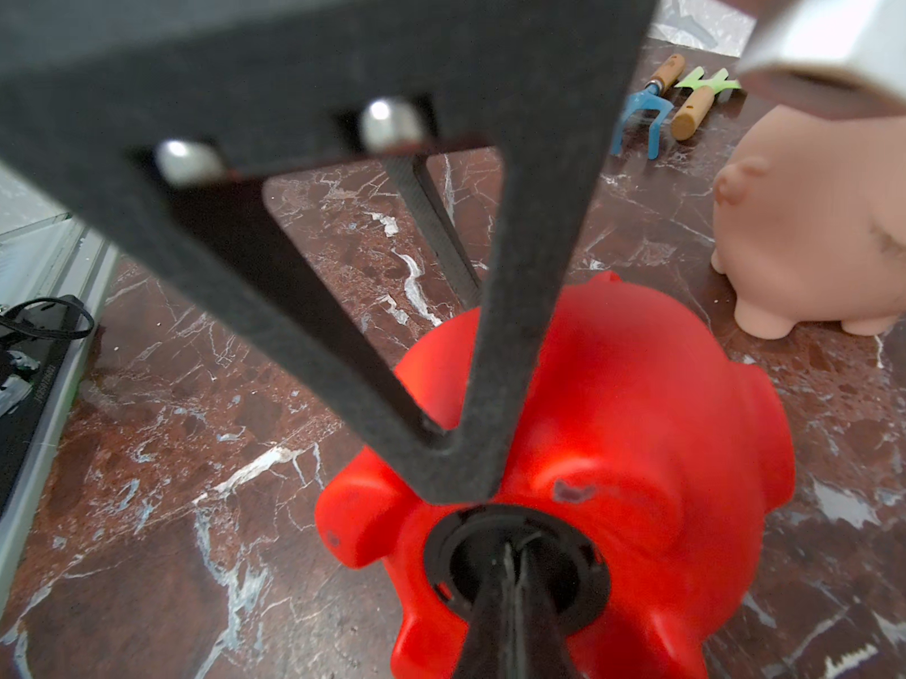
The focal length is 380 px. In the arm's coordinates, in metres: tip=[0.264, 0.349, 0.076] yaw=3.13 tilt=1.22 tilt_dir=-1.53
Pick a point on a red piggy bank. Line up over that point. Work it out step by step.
Red piggy bank: at (653, 454)
Spot straight below the gripper: (512, 560)
Error right in the image ≈ 0.031 m
Error up in the image ≈ 0.007 m
Image right, in the arm's axes = (cos(yaw), sin(yaw)) = (cos(3.13), sin(3.13)) = (-1.000, 0.012)
Image up, in the arm's axes = (-sin(yaw), cos(yaw)) = (-0.012, -1.000)
Move = error right × image right + error up × image up = 0.031 × (-1.000, 0.012) + 0.007 × (-0.012, -1.000) = (-0.031, -0.007) m
Goal = tip + move = (0.264, 0.349) + (-0.031, -0.007) = (0.233, 0.342) m
Length of the move = √((-0.031)² + (-0.007)²) = 0.032 m
Lined up already (within 0.02 m)? 0.032 ≥ 0.02, so no
